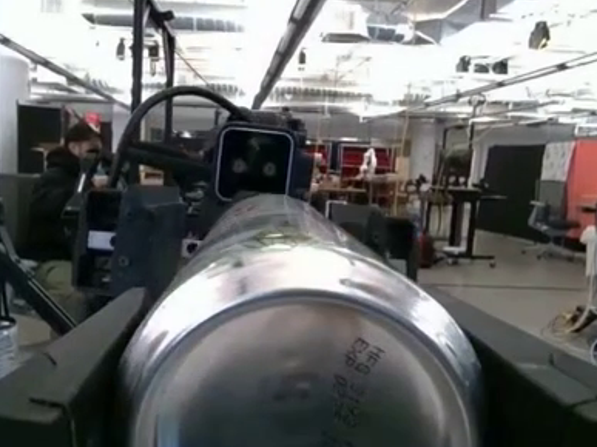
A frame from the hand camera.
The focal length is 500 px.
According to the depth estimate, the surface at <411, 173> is 6.00 m from the camera.
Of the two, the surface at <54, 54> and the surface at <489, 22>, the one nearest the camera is the surface at <54, 54>.
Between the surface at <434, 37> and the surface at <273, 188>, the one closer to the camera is the surface at <273, 188>.
